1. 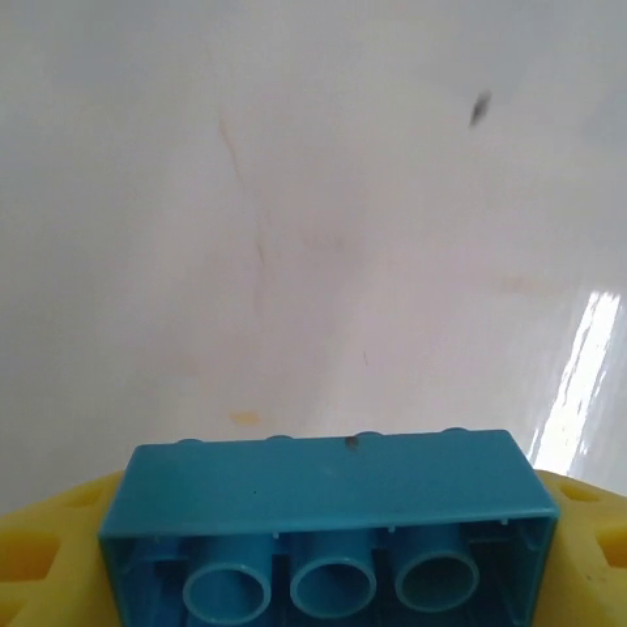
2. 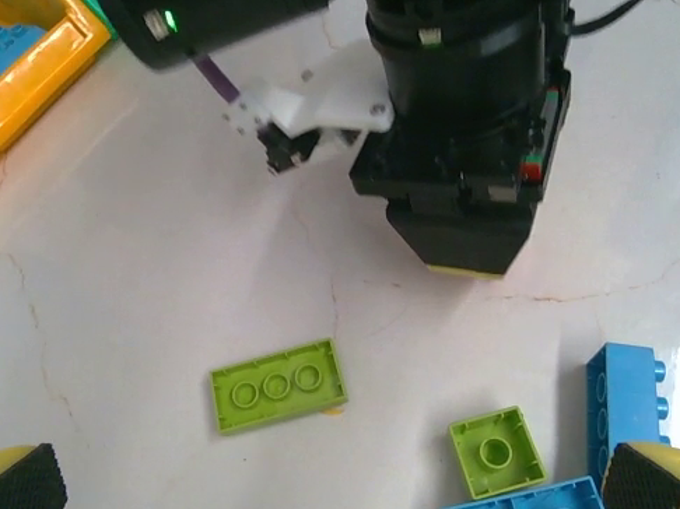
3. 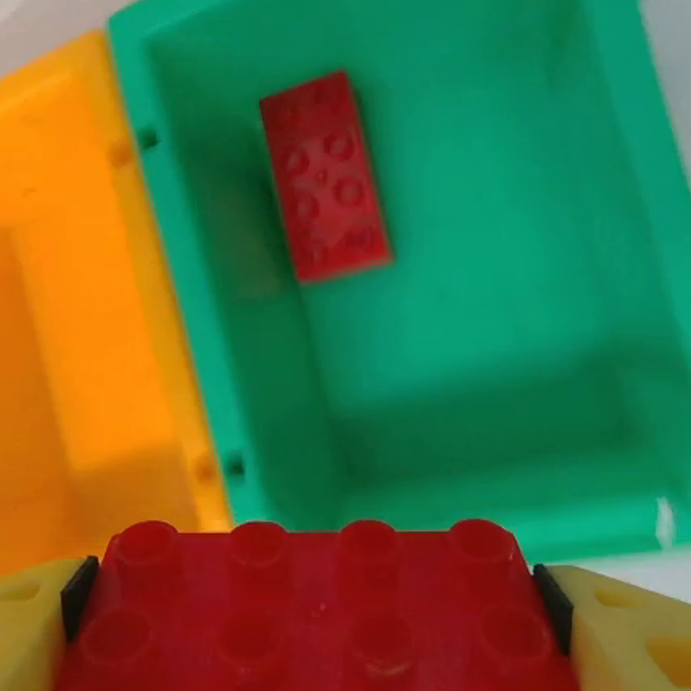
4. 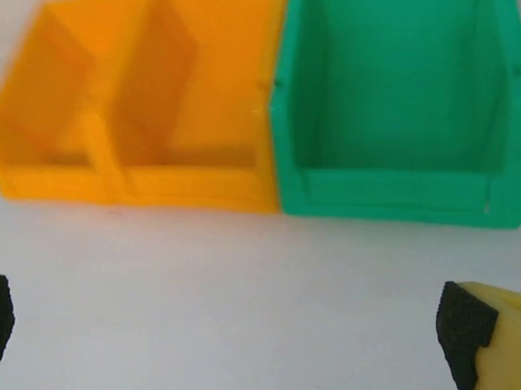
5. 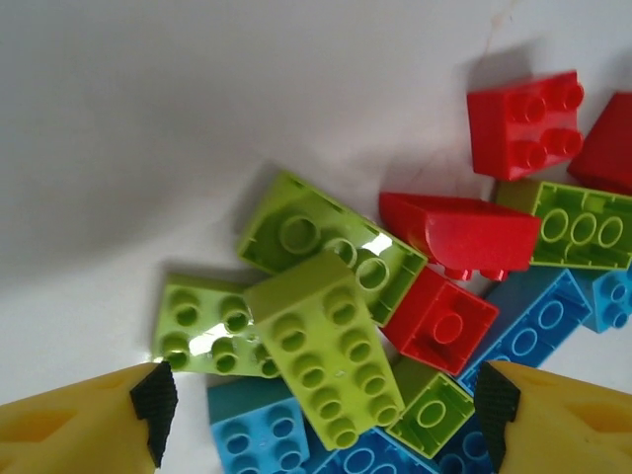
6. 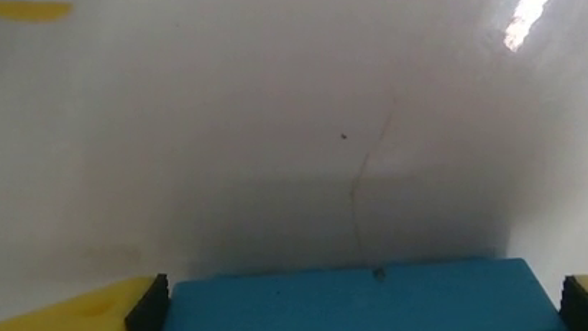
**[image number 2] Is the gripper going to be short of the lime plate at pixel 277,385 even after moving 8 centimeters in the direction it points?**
Yep.

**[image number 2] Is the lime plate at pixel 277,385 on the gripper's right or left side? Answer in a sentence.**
Relative to my fingers, the lime plate at pixel 277,385 is on my left.

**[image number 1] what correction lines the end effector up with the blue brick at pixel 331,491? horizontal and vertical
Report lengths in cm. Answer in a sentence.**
The alignment correction needed for the blue brick at pixel 331,491 in the gripper's frame is 0.1 centimeters to the left and 1.7 centimeters up.

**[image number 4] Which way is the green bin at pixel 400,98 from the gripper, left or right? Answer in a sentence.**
The side of the gripper that the green bin at pixel 400,98 is on is the right.

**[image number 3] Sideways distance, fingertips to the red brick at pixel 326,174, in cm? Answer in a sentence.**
In the left-right direction, the red brick at pixel 326,174 is displaced from the claw by 0.3 centimeters to the right.

